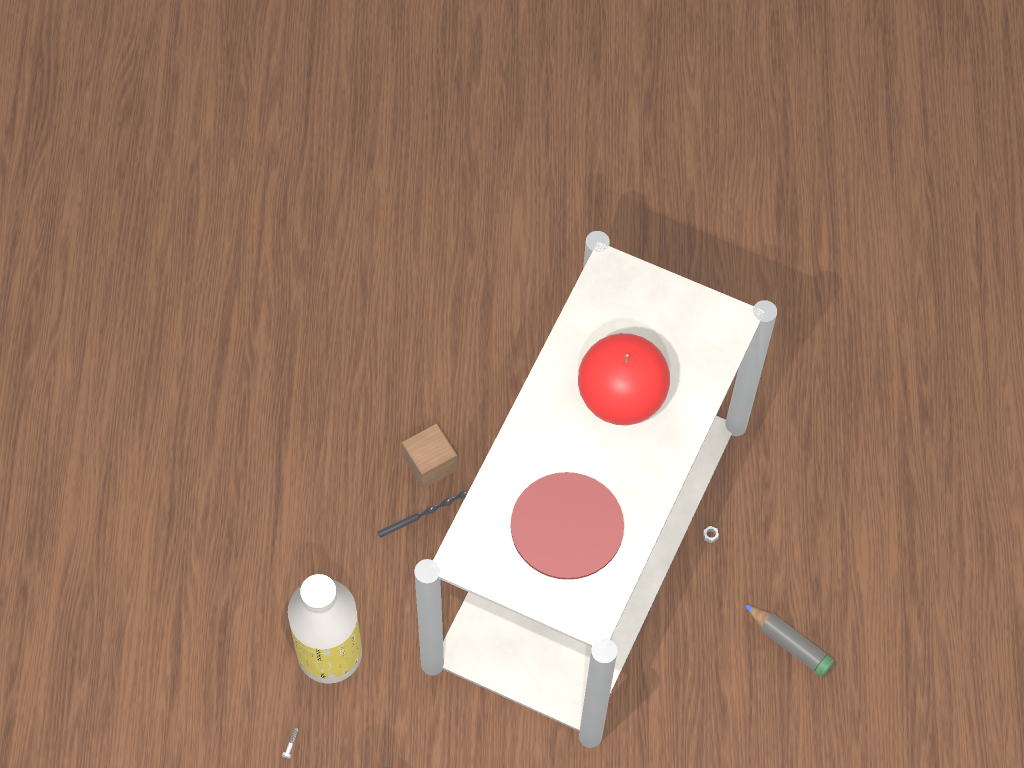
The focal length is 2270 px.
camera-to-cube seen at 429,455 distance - 2.1 m.
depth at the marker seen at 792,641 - 2.0 m.
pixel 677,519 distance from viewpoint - 2.1 m.
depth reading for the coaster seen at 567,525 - 1.8 m.
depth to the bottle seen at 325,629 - 1.9 m.
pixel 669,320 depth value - 1.9 m.
